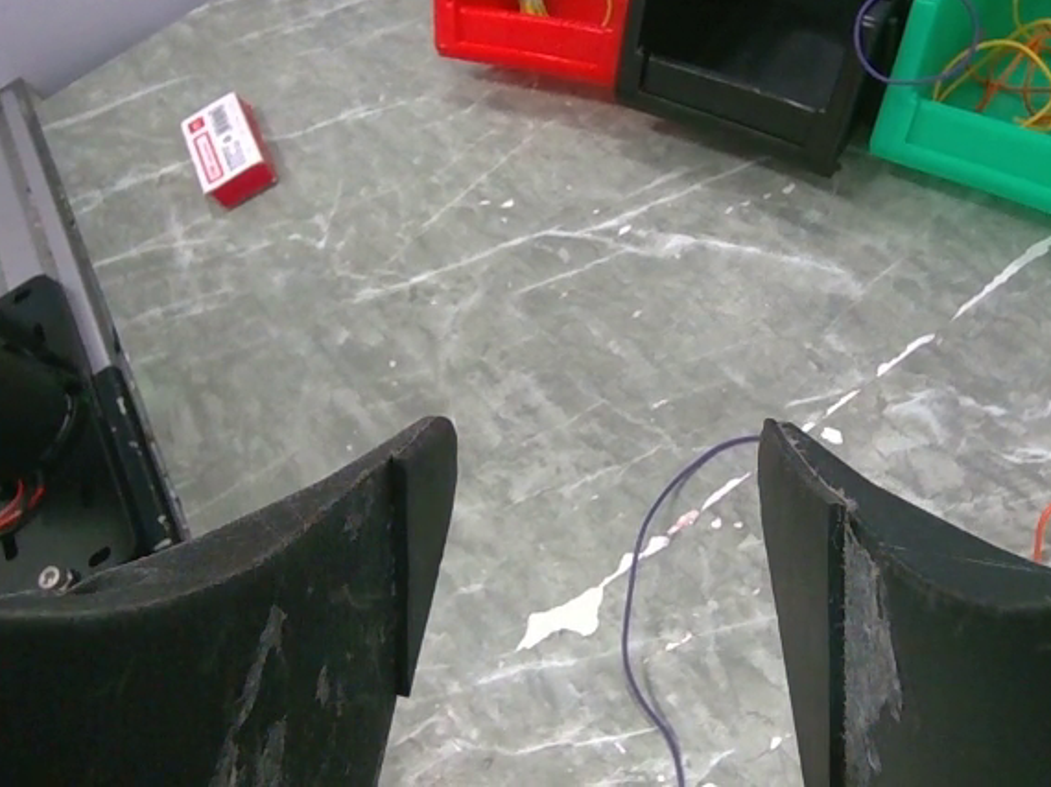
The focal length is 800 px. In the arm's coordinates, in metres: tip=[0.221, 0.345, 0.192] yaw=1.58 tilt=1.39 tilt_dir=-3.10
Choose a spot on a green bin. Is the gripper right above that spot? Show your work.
Green bin: at (1020, 170)
Going straight down, the gripper lands at: (706, 622)
Gap right in the image ≈ 0.143 m
Gap up in the image ≈ 0.169 m
Image right, in the arm's axes = (cos(yaw), sin(yaw)) = (cos(1.58), sin(1.58)) = (-0.009, 1.000)
Image up, in the arm's axes = (-sin(yaw), cos(yaw)) = (-1.000, -0.009)
Move = gap right × image right + gap up × image up = 0.143 × (-0.009, 1.000) + 0.169 × (-1.000, -0.009) = (-0.170, 0.141) m
New position = tip + move = (0.221, 0.345) + (-0.170, 0.141) = (0.051, 0.486) m
Length of the move = √((-0.170)² + 0.141²) = 0.221 m
Lined up (within 0.02 m)? 0.221 ≥ 0.02, so no
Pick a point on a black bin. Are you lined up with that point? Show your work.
Black bin: at (725, 87)
Going straight down, the gripper lands at: (706, 622)
Gap right in the image ≈ 0.024 m
Gap up in the image ≈ 0.229 m
Image right, in the arm's axes = (cos(yaw), sin(yaw)) = (cos(1.58), sin(1.58)) = (-0.009, 1.000)
Image up, in the arm's axes = (-sin(yaw), cos(yaw)) = (-1.000, -0.009)
Move = gap right × image right + gap up × image up = 0.024 × (-0.009, 1.000) + 0.229 × (-1.000, -0.009) = (-0.229, 0.022) m
New position = tip + move = (0.221, 0.345) + (-0.229, 0.022) = (-0.008, 0.367) m
Length of the move = √((-0.229)² + 0.022²) = 0.230 m
Lined up (within 0.02 m)? 0.230 ≥ 0.02, so no
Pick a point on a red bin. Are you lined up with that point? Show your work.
Red bin: at (522, 32)
Going straight down, the gripper lands at: (706, 622)
Gap right in the image ≈ -0.079 m
Gap up in the image ≈ 0.293 m
Image right, in the arm's axes = (cos(yaw), sin(yaw)) = (cos(1.58), sin(1.58)) = (-0.009, 1.000)
Image up, in the arm's axes = (-sin(yaw), cos(yaw)) = (-1.000, -0.009)
Move = gap right × image right + gap up × image up = -0.079 × (-0.009, 1.000) + 0.293 × (-1.000, -0.009) = (-0.292, -0.082) m
New position = tip + move = (0.221, 0.345) + (-0.292, -0.082) = (-0.071, 0.263) m
Length of the move = √((-0.292)² + (-0.082)²) = 0.303 m
Lined up (within 0.02 m)? 0.303 ≥ 0.02, so no
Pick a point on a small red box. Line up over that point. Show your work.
Small red box: at (227, 148)
Going straight down, the gripper lands at: (706, 622)
Gap right in the image ≈ -0.263 m
Gap up in the image ≈ 0.265 m
Image right, in the arm's axes = (cos(yaw), sin(yaw)) = (cos(1.58), sin(1.58)) = (-0.009, 1.000)
Image up, in the arm's axes = (-sin(yaw), cos(yaw)) = (-1.000, -0.009)
Move = gap right × image right + gap up × image up = -0.263 × (-0.009, 1.000) + 0.265 × (-1.000, -0.009) = (-0.263, -0.265) m
New position = tip + move = (0.221, 0.345) + (-0.263, -0.265) = (-0.042, 0.080) m
Length of the move = √((-0.263)² + (-0.265)²) = 0.373 m
Lined up to begin with (within 0.02 m)? 0.373 ≥ 0.02, so no
